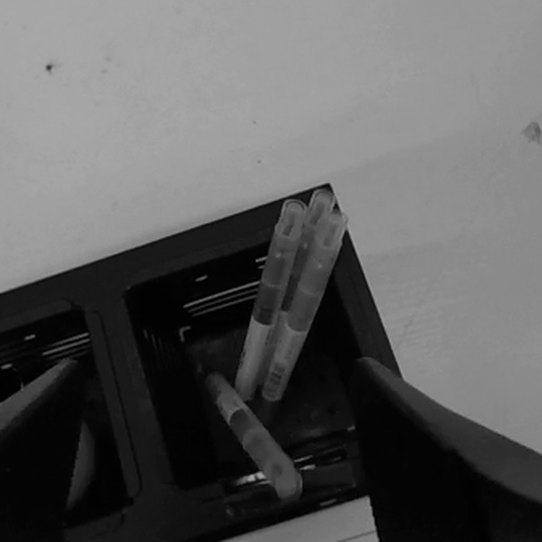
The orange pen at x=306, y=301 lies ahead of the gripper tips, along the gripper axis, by 62mm.
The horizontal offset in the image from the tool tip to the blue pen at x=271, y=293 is 19mm right.
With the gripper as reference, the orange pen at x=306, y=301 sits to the right.
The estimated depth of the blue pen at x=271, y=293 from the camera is 235mm.
